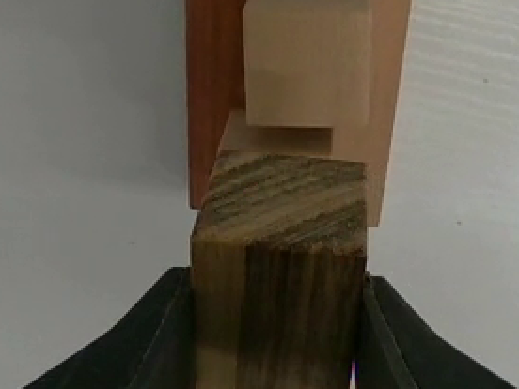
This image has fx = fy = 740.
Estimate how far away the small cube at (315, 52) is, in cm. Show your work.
Actual size: about 2.9 cm
Edge pixels: (245, 52), (371, 52)
Size in pixels = 371 - 245 = 126 px
Depth = focal length * actual size / size in pixels = 740 * 2.9 / 126 = 17.0 cm
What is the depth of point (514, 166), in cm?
23.1
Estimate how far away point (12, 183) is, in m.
0.248
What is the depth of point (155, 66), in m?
0.224
